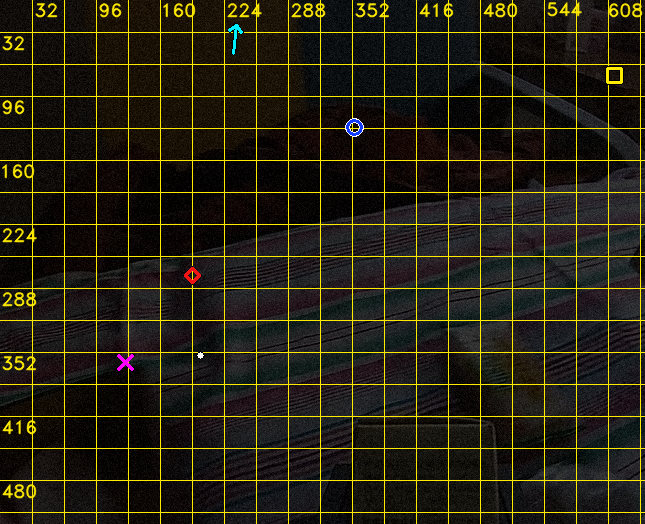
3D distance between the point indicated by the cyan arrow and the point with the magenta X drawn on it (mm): 733
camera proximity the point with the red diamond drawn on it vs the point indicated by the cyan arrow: point with the red diamond drawn on it
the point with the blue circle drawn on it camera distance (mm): 613
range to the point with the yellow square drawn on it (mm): 966
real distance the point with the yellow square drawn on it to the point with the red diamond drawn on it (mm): 1029
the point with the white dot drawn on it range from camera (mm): 352
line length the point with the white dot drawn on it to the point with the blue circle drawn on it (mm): 370
